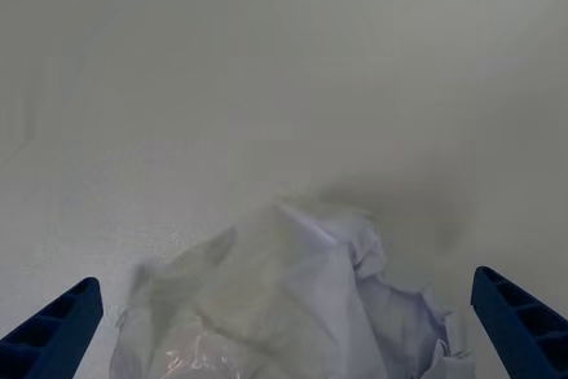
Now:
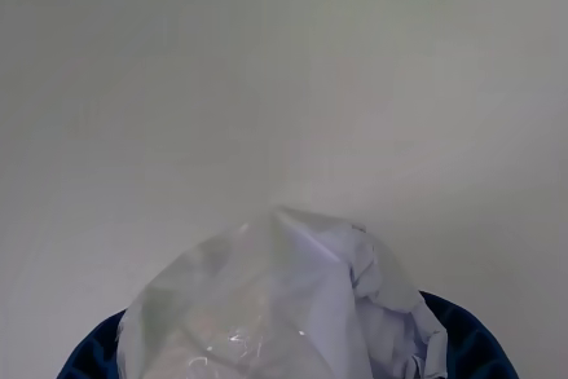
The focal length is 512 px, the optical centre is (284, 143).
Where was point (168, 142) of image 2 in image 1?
[98, 94]
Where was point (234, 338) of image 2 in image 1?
moved
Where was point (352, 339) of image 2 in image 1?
moved
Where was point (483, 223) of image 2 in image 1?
[554, 161]
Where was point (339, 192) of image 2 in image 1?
[344, 138]
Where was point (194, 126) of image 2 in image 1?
[132, 66]
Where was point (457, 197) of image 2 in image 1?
[514, 127]
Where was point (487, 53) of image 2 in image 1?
out of view
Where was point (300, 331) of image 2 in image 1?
moved
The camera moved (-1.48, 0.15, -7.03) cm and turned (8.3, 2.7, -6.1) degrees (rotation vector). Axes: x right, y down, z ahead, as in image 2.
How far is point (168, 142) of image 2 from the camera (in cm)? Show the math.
Match in image 1: (98, 94)
Lens distortion: small
Without the rotation = (98, 94) rotated by (-8.3, -2.7, 6.1) degrees = (74, 147)
Disparity in x = 74 - 168 = -94 px
Pixels from centre = 74 - 284 = -210 px
Depth = (focal length * move right - pixels from centre * move ahead) / disparity = (512 * (-1.48) - (-210) * (-7.03)) / (-94) = (-757.76 - 1476.3) / (-94) = -2234.06 / (-94) = 23.8 cm
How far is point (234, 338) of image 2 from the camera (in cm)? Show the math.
Match in image 1: it moved, so can't triangulate
Estimated depth ~ 9.1 cm
